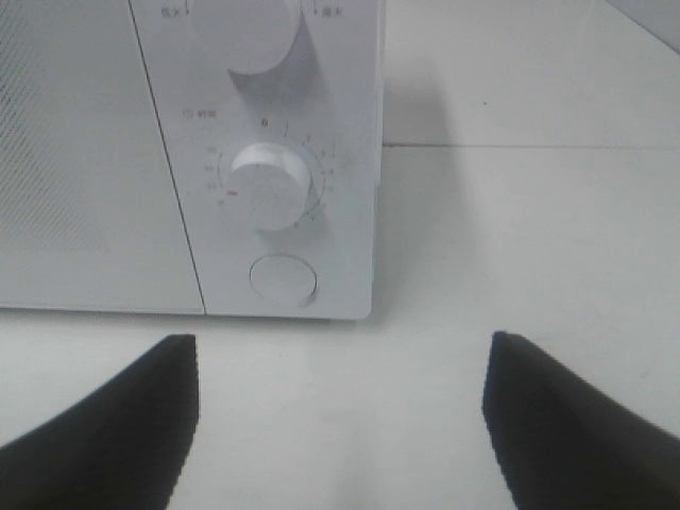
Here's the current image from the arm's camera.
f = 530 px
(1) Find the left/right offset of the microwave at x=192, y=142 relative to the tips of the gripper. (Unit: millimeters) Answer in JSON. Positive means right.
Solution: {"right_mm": -62}
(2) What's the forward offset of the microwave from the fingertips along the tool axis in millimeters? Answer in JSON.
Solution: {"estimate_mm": 132}
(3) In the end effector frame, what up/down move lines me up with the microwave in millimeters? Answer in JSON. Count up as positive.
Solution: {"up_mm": 26}
